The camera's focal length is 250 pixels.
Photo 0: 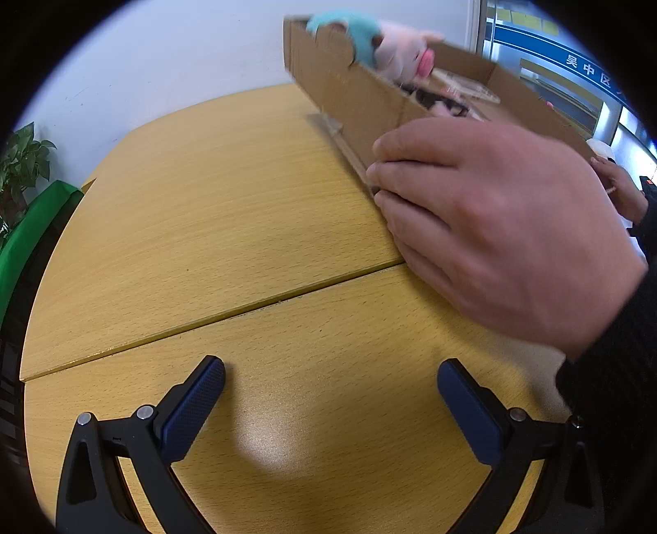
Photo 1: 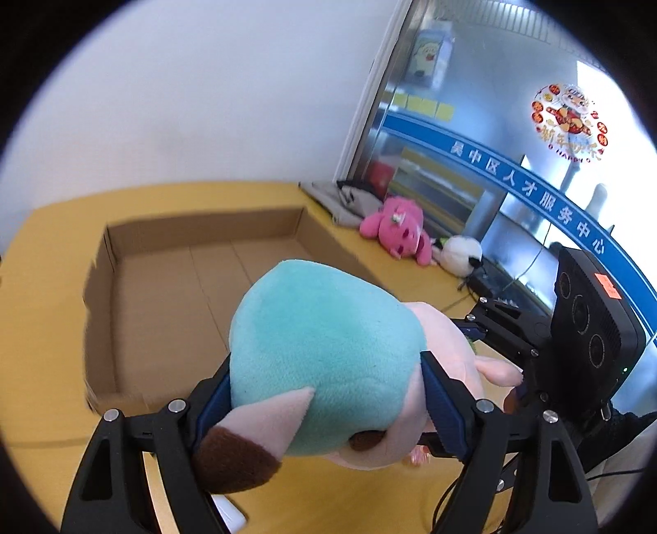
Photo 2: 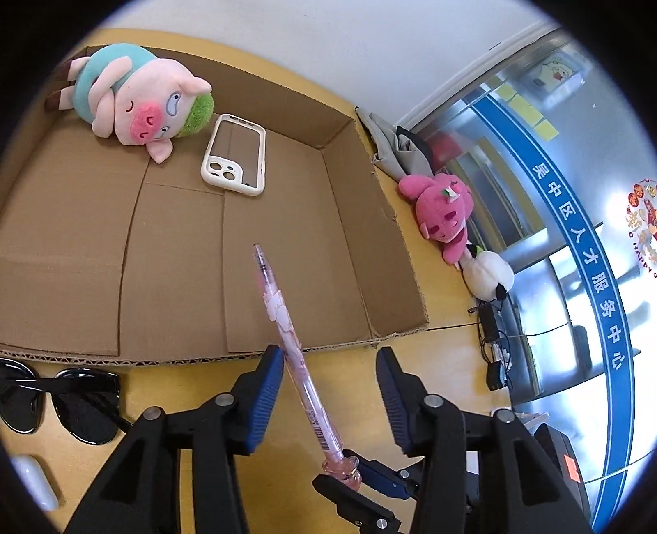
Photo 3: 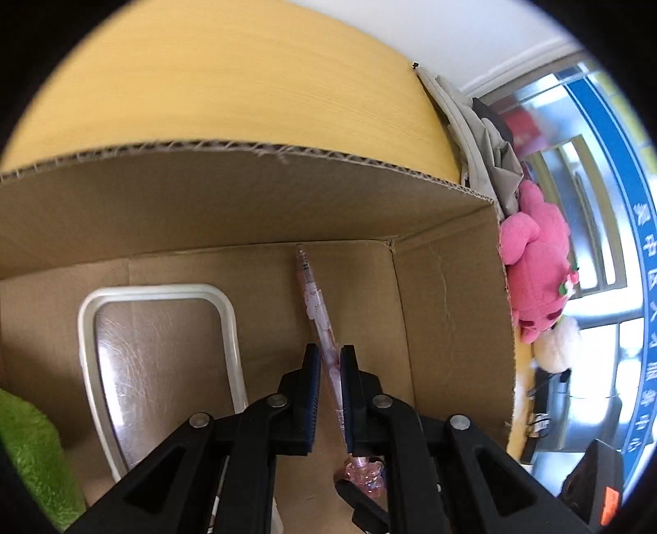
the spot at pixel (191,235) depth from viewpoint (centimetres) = 8.9
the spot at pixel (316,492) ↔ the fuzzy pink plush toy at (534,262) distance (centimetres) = 36.8
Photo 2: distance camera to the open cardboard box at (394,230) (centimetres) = 27.0
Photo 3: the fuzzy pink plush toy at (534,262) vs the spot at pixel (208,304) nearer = spot at pixel (208,304)
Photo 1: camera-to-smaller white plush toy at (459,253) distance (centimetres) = 67.1
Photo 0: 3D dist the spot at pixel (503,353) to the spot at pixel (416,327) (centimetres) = 5.9
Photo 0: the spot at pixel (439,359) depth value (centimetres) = 12.1
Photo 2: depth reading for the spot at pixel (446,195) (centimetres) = 45.5
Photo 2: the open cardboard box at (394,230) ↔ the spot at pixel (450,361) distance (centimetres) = 27.5
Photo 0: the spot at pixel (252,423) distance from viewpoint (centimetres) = 10.3
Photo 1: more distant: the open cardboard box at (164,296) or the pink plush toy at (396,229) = pink plush toy
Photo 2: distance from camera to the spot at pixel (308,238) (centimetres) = 28.7
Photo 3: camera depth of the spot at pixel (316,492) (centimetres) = 11.4
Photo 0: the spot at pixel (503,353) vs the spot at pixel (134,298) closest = spot at pixel (503,353)
